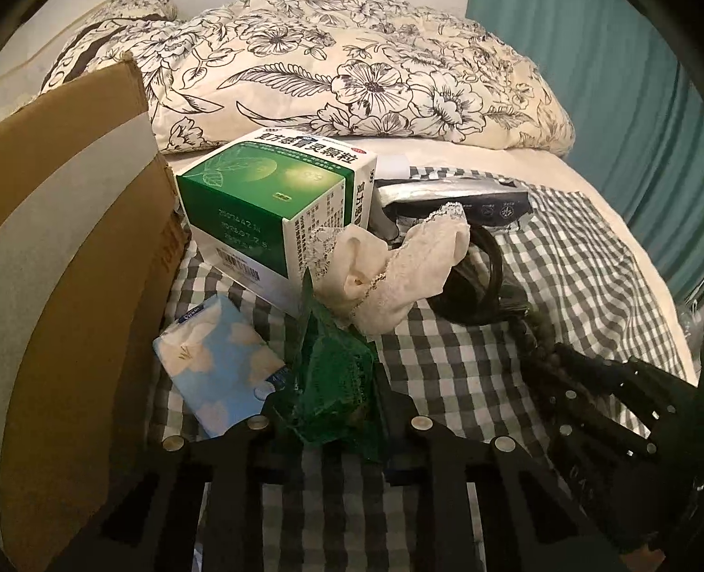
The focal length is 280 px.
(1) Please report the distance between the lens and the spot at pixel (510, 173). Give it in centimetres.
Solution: The camera is 32.2 centimetres from the spot at pixel (510, 173).
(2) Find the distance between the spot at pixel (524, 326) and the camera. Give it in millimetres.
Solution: Estimated at 168 millimetres.
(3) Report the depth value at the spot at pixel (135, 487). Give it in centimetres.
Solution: I'd estimate 4.0 centimetres.
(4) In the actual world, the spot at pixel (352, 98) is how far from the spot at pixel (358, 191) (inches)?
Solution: Straight line: 8.9 inches.
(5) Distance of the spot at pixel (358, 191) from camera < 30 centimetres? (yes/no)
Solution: yes
